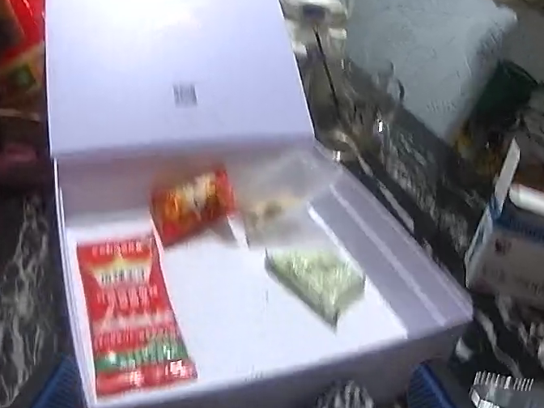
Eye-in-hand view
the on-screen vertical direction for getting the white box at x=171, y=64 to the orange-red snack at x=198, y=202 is down
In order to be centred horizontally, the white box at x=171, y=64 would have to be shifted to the right.
